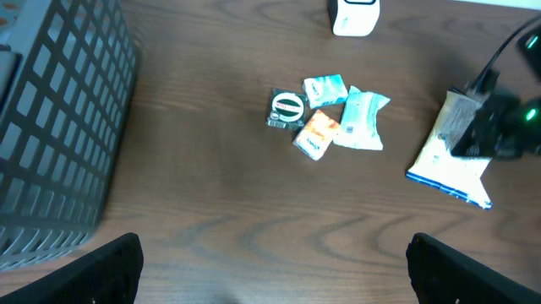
Question: Please tell me the depth of pixel column 269, row 203 as seen from the camera.
1: 17.4 inches
2: 8.1 inches
Answer: 1: 17.4 inches

Question: Please tell me the depth of pixel column 137, row 120 as seen from the camera.
1: 9.7 inches
2: 18.1 inches
3: 33.6 inches
4: 5.2 inches
Answer: 2: 18.1 inches

Question: Please tell me the depth of pixel column 221, row 247 as seen from the camera.
1: 3.6 inches
2: 16.2 inches
3: 7.6 inches
4: 1.7 inches
Answer: 2: 16.2 inches

Question: Please tell me the depth of pixel column 219, row 86 as seen from the camera.
1: 43.3 inches
2: 94.8 inches
3: 19.8 inches
Answer: 3: 19.8 inches

Question: Please tell me the depth of pixel column 364, row 20 as seen from the camera.
1: 21.7 inches
2: 32.7 inches
3: 74.0 inches
4: 49.2 inches
Answer: 1: 21.7 inches

Question: Please tell me the depth of pixel column 172, row 85 as seen from the camera.
1: 10.5 inches
2: 5.7 inches
3: 19.3 inches
4: 35.3 inches
Answer: 3: 19.3 inches

Question: How far back from the lens is pixel column 79, row 274?
1: 2.6 inches
2: 4.4 inches
3: 1.6 inches
4: 0.9 inches
Answer: 1: 2.6 inches

